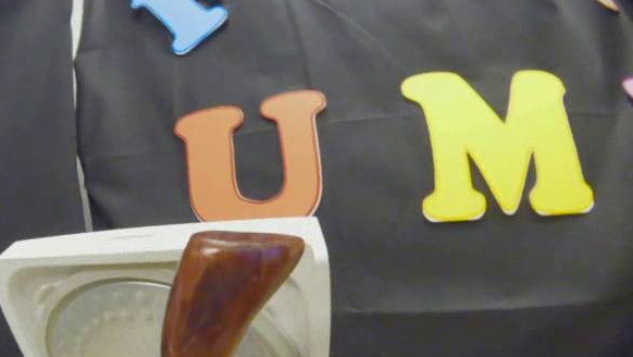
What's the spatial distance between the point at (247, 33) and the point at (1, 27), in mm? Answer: approximately 577 millimeters
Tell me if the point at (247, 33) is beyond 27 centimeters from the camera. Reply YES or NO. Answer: YES
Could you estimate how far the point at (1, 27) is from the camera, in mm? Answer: approximately 492 millimeters
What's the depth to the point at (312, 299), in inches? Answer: approximately 5.8 inches
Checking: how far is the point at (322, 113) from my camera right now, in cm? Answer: approximately 62.7 centimeters
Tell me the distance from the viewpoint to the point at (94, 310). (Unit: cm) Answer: approximately 14.7 centimeters
